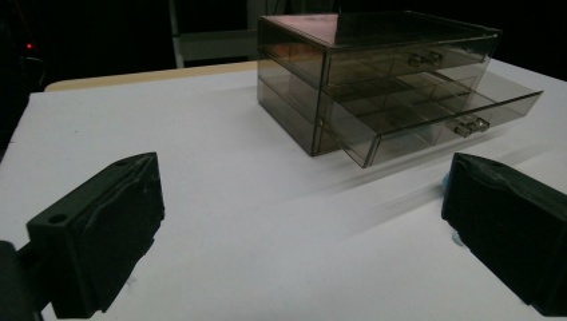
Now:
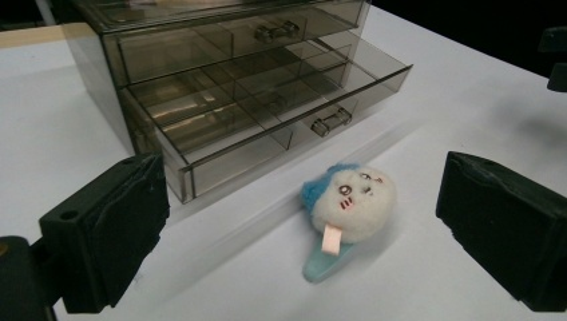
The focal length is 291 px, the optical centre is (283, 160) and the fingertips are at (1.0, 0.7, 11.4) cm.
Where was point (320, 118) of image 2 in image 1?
[462, 122]
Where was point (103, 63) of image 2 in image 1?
[314, 70]
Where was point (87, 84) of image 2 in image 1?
[260, 98]
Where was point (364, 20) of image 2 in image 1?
[489, 57]
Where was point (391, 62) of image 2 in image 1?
[518, 88]
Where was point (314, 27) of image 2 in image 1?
[451, 58]
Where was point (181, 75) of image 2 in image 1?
[354, 85]
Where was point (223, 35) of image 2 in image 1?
[389, 58]
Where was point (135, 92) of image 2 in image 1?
[328, 92]
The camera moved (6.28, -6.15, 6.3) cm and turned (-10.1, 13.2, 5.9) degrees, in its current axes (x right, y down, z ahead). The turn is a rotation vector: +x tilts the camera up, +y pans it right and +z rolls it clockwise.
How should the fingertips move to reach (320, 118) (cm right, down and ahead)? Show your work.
Match in image 1: (462, 122)
Lens distortion: small
With the camera's turn undone = (462, 122) rotated by (10.1, -13.2, -5.9) degrees = (378, 61)
Parallax in x = 378 - 320 = 58 px
Pixels from centre = 378 - 283 = 95 px
Depth = (focal length · move right - pixels from centre · move ahead) / parallax = (291 · 6.28 - 95 · 6.3) / 58 = (1827.48 - 598.5) / 58 = 1228.98 / 58 = 21.2 cm
Right of the camera = (x - centre x) · depth / focal length = (320 - 283) · 21.2 / 291 = 2.7 cm
Down from the camera = (y - centre y) · depth / focal length = (118 - 160) · 21.2 / 291 = -3.1 cm
From the fingertips = (right, down, depth) - fingertips = (2.7, -3.1, 21.2) - (1.0, 0.7, 11.4) = (1.7, -3.8, 9.8) cm
If I closed now, would that point be between the fingertips? no
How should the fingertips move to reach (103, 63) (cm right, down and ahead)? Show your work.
Match in image 1: (314, 70)
Lens distortion: small
With the camera's turn undone = (314, 70) rotated by (10.1, -13.2, -5.9) degrees = (233, 10)
Parallax in x = 233 - 103 = 130 px
Pixels from centre = 233 - 283 = -50 px
Depth = (focal length · move right - pixels from centre · move ahead) / parallax = (291 · 6.28 - (-50) · 6.3) / 130 = (1827.48 - (-315)) / 130 = 2142.48 / 130 = 16.5 cm
Right of the camera = (x - centre x) · depth / focal length = (103 - 283) · 16.5 / 291 = -10.2 cm
Down from the camera = (y - centre y) · depth / focal length = (63 - 160) · 16.5 / 291 = -5.5 cm
From the fingertips = (right, down, depth) - fingertips = (-10.2, -5.5, 16.5) - (1.0, 0.7, 11.4) = (-11.2, -6.2, 5.1) cm
If I closed now, would that point be between the fingertips? no
